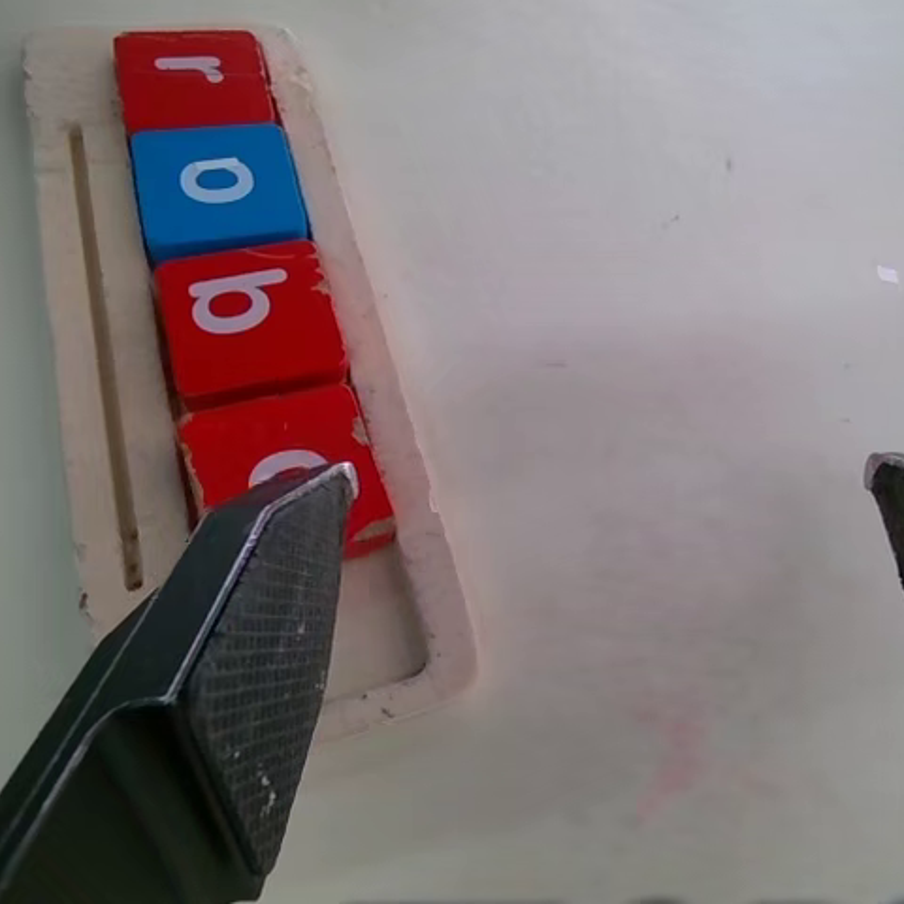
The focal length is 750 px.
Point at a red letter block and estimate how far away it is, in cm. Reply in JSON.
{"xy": [249, 319], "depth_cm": 13.7}
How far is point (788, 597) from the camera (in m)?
0.143
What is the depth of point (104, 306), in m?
0.140
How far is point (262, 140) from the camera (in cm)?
15.7
